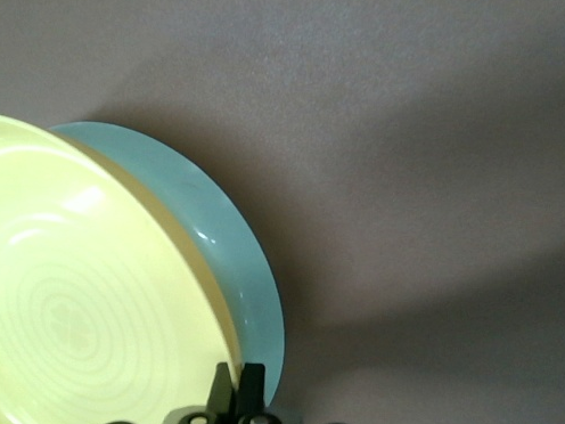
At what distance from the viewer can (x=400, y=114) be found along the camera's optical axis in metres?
0.15

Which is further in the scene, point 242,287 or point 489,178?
point 242,287

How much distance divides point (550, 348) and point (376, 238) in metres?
0.07

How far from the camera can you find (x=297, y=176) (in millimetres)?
169

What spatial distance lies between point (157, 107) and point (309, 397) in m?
0.14

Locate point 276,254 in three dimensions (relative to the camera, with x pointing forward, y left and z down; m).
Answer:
(0.181, 0.003, 0.018)

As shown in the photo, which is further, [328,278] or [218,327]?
[328,278]

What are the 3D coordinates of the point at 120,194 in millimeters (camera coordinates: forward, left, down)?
(161, 60, -6)

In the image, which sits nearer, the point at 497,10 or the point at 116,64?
the point at 497,10

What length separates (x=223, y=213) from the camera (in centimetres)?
17.8

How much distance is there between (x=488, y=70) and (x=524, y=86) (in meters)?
0.01

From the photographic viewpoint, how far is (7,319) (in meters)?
0.20

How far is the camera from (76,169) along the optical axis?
166 millimetres

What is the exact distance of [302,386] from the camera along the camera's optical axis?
19.3 centimetres

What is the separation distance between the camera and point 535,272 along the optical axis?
5.87 inches

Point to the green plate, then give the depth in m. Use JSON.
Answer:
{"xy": [236, 263], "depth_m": 0.175}

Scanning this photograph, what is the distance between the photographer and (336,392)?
0.19 m

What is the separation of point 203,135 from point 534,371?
153 mm
